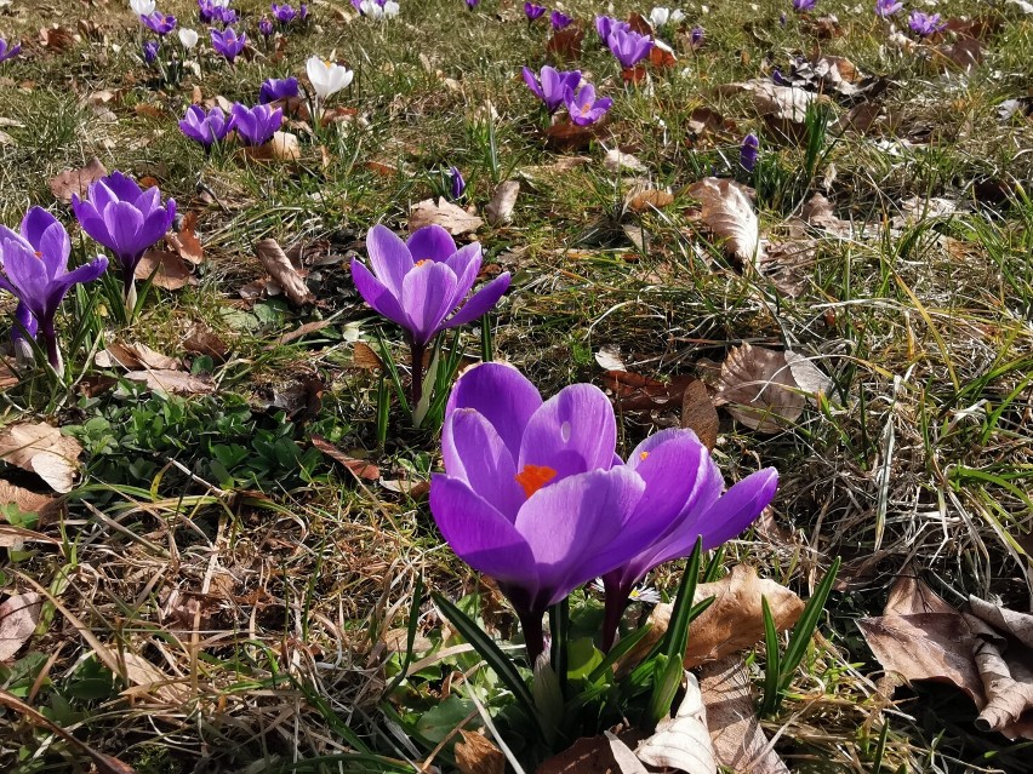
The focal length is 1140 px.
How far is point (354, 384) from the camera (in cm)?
51.3
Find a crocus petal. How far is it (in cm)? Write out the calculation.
Position in the image: (577, 527)
Opposite edges: (538, 592), (622, 466)
Apparent size = √((622 − 538)² + (592 − 466)²) = 151 px
Actual size ≈ 4.0 cm
Depth = focal length × actual size ÷ apparent size = 1140 × 4.0 ÷ 151 = 30.2 cm
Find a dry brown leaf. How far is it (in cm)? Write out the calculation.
Position in the image: (172, 382)
Opposite edges: (126, 374), (213, 388)
Apparent size = √((213 − 126)² + (388 − 374)²) = 88 px
Actual size ≈ 3.9 cm
Depth = focal length × actual size ÷ apparent size = 1140 × 3.9 ÷ 88 = 50.5 cm
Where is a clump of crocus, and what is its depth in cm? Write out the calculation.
Position in the image: (571, 494)
Opposite edges: (445, 468), (743, 528)
Apparent size = √((743 − 445)² + (528 − 468)²) = 304 px
Actual size ≈ 8.3 cm
Depth = focal length × actual size ÷ apparent size = 1140 × 8.3 ÷ 304 = 31.1 cm
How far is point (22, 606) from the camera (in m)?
0.396
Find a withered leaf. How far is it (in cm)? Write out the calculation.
Position in the image: (443, 217)
Opposite edges: (410, 212), (483, 223)
Apparent size = √((483 − 410)² + (223 − 212)²) = 74 px
Actual size ≈ 4.0 cm
Depth = focal length × actual size ÷ apparent size = 1140 × 4.0 ÷ 74 = 61.6 cm
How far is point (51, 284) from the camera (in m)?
0.467
